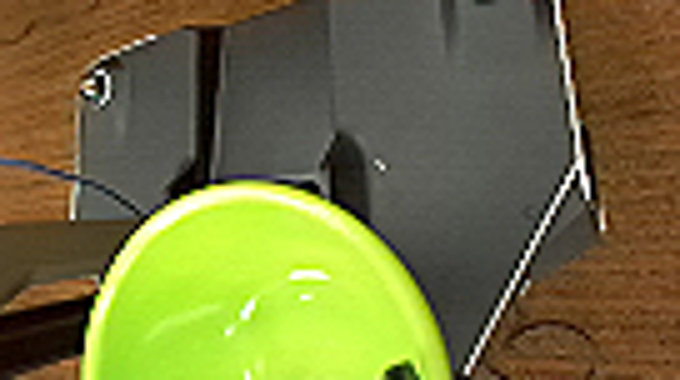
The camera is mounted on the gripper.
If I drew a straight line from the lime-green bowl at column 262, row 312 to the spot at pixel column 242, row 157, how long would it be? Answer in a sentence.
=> In the real scene, the lime-green bowl at column 262, row 312 and the spot at pixel column 242, row 157 are separated by 424 millimeters, point to point.
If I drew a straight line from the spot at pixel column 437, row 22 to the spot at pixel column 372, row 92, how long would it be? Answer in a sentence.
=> In the real scene, the spot at pixel column 437, row 22 and the spot at pixel column 372, row 92 are separated by 93 millimeters, point to point.
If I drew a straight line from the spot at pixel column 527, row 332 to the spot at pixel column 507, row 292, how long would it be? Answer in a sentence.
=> In the real scene, the spot at pixel column 527, row 332 and the spot at pixel column 507, row 292 are separated by 297 millimeters, point to point.
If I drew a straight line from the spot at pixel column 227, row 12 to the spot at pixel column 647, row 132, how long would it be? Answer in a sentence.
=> In the real scene, the spot at pixel column 227, row 12 and the spot at pixel column 647, row 132 are separated by 709 millimeters, point to point.
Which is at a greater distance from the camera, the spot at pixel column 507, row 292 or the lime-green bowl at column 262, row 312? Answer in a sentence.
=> Of the spot at pixel column 507, row 292 and the lime-green bowl at column 262, row 312, the one with the larger depth is the spot at pixel column 507, row 292.
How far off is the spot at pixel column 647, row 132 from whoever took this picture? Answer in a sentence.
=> The range from the camera to the spot at pixel column 647, row 132 is 582 millimeters.
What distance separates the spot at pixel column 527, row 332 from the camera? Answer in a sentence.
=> From the viewpoint of this photo, the spot at pixel column 527, row 332 is 625 millimeters away.
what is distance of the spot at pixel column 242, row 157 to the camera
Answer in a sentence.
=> The distance between the camera and the spot at pixel column 242, row 157 comes out to 572 millimeters.
